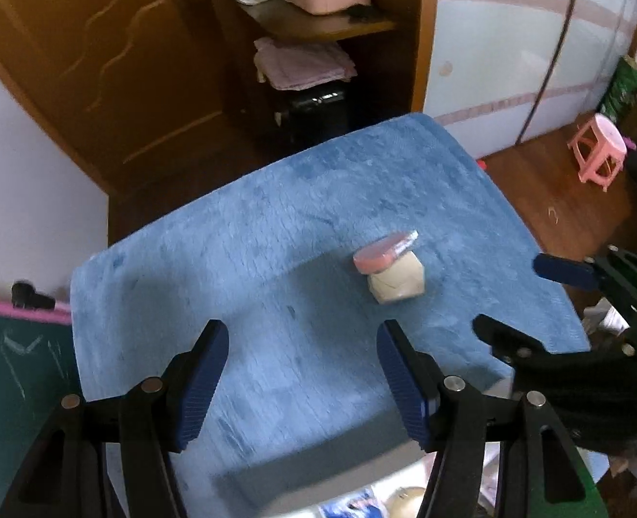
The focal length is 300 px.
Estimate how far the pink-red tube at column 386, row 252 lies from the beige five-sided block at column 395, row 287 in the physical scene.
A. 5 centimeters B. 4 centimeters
B. 4 centimeters
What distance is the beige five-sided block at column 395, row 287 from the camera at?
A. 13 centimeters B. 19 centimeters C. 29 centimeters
C. 29 centimeters
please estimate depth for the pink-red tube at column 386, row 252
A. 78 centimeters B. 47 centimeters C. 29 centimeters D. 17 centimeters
C. 29 centimeters
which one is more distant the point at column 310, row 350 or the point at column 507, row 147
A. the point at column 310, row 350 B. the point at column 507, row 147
B. the point at column 507, row 147
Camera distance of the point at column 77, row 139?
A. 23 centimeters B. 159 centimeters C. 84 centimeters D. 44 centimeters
C. 84 centimeters
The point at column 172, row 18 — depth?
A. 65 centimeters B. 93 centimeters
A. 65 centimeters
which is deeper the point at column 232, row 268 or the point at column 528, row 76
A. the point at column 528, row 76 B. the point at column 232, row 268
A. the point at column 528, row 76
